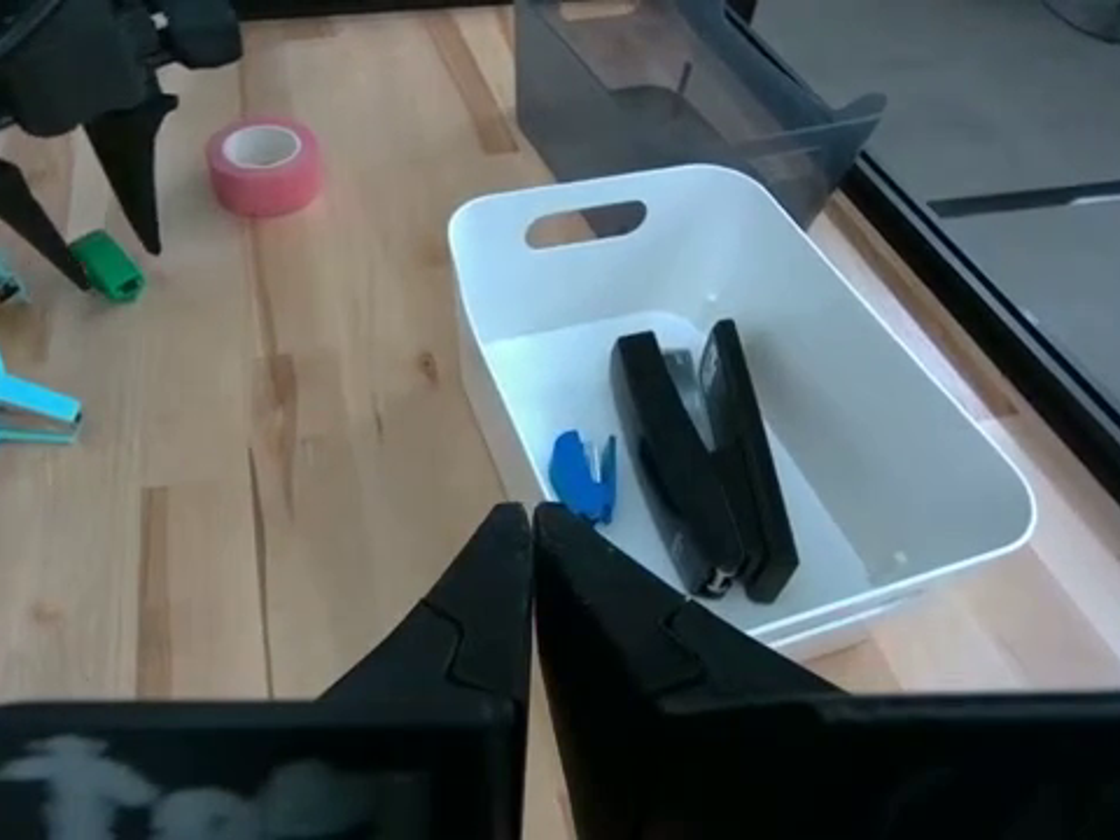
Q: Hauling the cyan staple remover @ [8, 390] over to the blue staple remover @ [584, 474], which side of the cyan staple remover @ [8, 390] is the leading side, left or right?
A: right
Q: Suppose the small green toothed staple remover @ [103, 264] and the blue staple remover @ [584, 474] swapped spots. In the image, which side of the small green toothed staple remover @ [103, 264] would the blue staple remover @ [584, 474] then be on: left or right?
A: left
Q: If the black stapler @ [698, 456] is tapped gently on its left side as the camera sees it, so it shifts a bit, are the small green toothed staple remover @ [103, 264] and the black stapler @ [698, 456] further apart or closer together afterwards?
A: further apart
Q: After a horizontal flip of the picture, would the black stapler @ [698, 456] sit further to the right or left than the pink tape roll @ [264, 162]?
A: left
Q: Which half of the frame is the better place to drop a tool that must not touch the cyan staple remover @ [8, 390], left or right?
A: right
